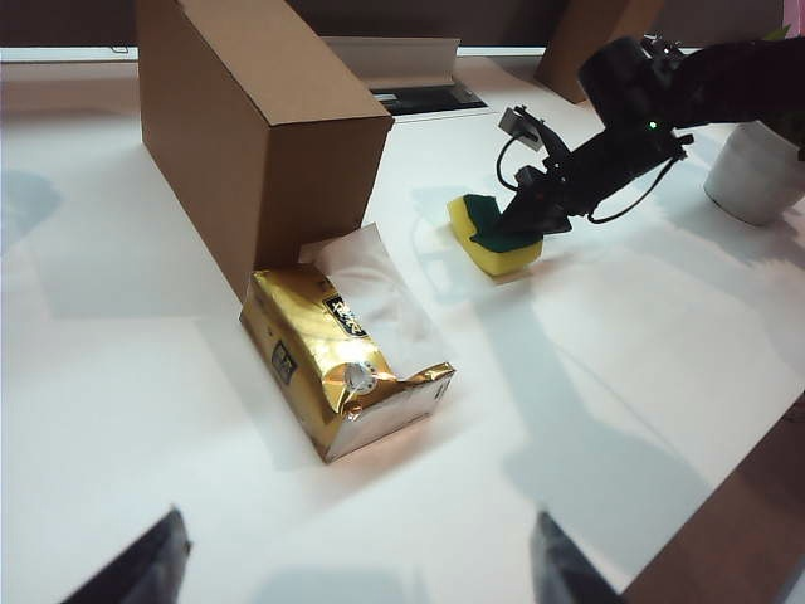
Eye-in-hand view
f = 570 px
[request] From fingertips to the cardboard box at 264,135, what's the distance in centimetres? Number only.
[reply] 29.4
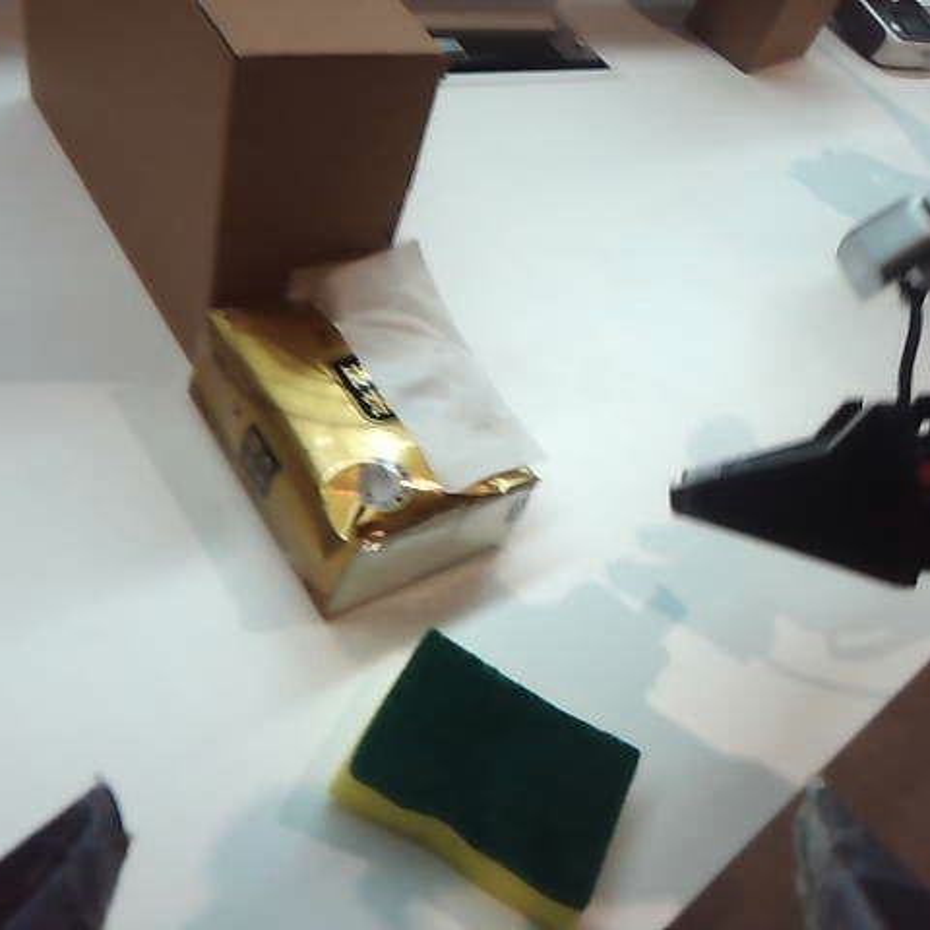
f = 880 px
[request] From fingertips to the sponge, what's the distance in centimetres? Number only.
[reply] 24.6
